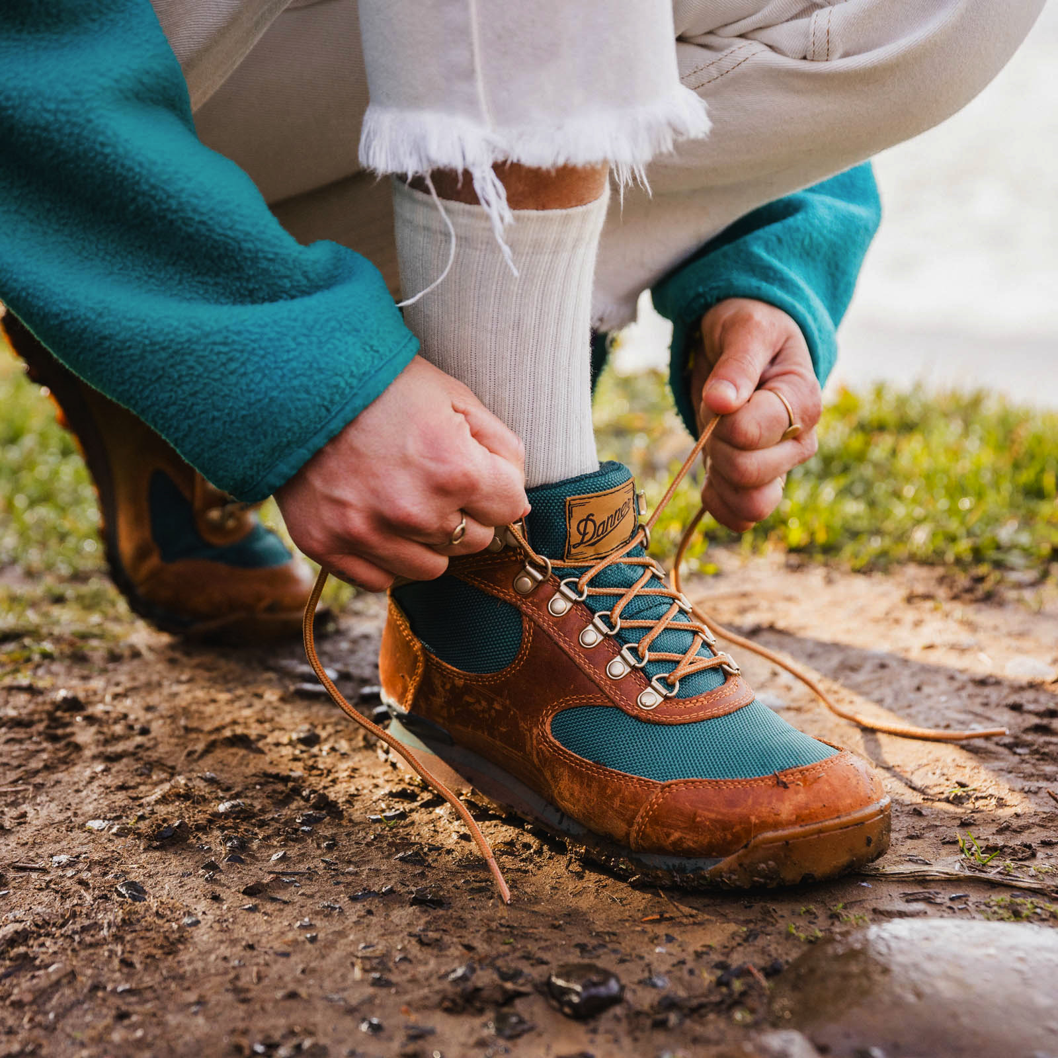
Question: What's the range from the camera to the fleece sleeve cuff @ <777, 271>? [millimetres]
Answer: 800 mm

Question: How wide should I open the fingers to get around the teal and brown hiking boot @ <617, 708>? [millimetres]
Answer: 119 mm

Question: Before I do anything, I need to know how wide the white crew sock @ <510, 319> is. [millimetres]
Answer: 79 mm

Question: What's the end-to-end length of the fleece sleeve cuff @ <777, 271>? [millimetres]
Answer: 142 mm

